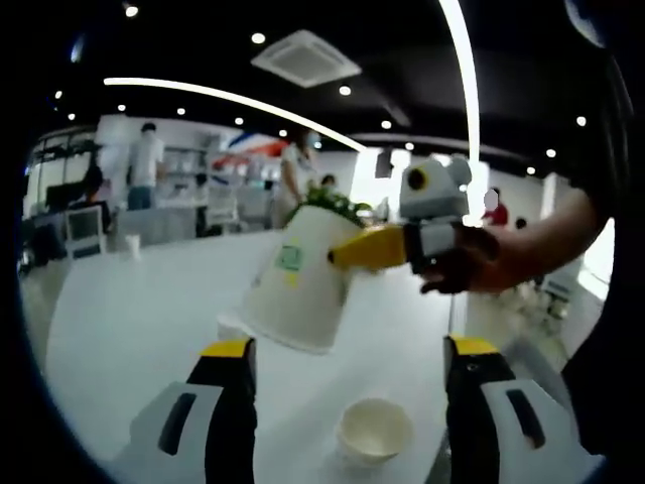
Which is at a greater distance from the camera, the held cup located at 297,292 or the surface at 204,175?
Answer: The surface at 204,175.
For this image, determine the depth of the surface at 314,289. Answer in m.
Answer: 0.12 m.
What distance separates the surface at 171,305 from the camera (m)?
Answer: 0.39 m.
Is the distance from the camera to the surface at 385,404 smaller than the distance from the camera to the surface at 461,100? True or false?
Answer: True.
